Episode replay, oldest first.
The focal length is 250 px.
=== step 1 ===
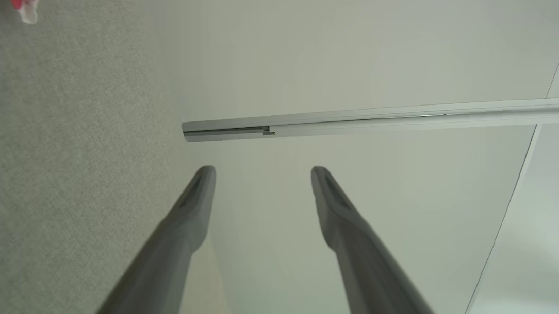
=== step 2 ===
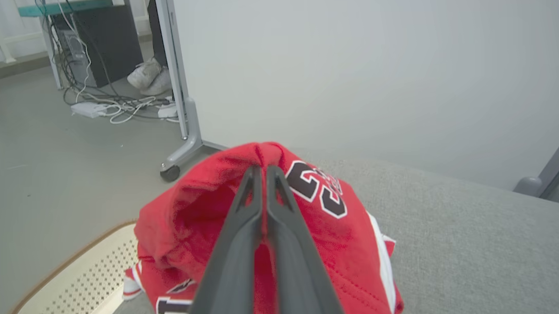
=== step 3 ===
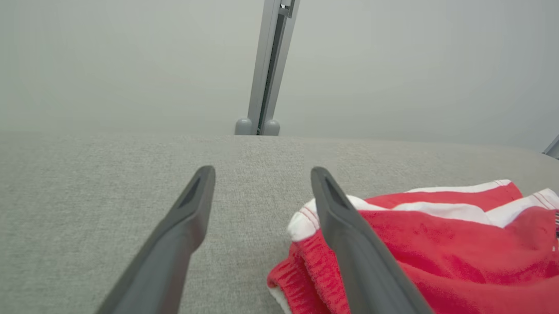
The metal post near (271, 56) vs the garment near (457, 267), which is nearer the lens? the garment
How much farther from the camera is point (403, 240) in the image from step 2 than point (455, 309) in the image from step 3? 13.3 cm
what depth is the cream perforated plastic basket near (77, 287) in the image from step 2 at ~48.1 cm
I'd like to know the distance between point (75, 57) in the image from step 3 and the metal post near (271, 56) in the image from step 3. ~37.6 cm
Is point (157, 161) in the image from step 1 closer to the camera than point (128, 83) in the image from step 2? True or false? true
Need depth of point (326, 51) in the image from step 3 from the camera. ~54.8 cm
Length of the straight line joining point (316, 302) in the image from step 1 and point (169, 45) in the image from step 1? ~110.2 cm
